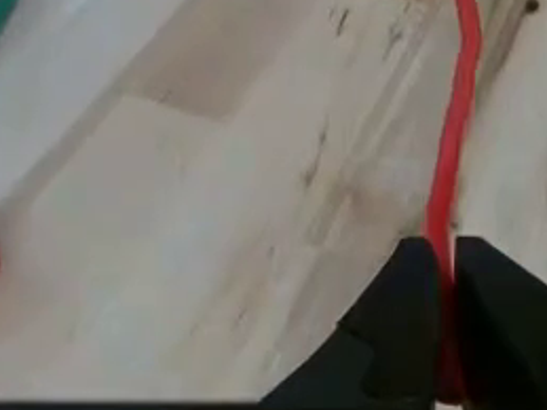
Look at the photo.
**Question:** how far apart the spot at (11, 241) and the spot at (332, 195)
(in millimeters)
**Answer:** Looks like 101 mm.

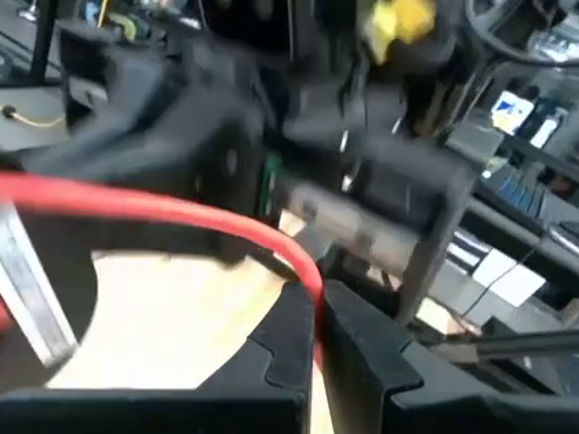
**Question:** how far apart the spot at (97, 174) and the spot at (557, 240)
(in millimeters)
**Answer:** Looks like 896 mm.

